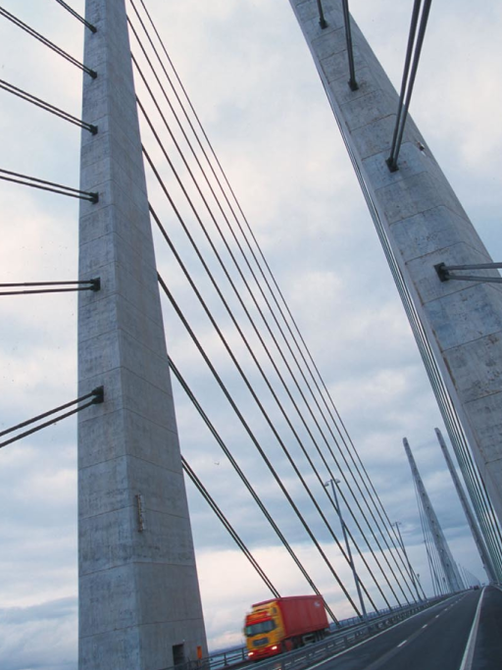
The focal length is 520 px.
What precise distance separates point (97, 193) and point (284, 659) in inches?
732

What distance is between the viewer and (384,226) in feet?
32.2

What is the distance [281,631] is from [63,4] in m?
29.2

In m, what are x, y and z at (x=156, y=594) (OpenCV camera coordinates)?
(-2.78, 7.63, 15.75)

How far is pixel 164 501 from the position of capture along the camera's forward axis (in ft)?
57.1

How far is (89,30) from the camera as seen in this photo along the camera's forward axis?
23264 millimetres

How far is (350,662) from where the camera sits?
1788cm

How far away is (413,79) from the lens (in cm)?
682

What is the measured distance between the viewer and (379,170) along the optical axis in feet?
31.3

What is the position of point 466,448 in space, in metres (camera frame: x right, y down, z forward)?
(12.80, 6.72, 30.66)

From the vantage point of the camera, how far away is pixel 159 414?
18718 millimetres

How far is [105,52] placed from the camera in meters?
22.3

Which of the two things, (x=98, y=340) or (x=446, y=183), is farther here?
(x=98, y=340)

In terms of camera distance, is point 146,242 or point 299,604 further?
point 299,604

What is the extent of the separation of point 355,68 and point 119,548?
14040 millimetres

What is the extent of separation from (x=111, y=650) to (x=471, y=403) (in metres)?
12.8

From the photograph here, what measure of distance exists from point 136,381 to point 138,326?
2263 mm

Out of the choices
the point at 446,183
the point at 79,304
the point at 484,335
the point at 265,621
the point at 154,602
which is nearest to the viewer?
the point at 484,335

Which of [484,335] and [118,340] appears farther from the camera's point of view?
[118,340]

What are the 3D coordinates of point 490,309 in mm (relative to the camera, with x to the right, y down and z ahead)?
(3845, -414, 8142)

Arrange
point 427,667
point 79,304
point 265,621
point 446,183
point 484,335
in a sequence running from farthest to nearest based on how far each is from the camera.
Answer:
point 265,621, point 79,304, point 427,667, point 446,183, point 484,335

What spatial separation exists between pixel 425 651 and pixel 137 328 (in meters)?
14.0

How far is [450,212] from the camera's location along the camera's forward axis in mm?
9001
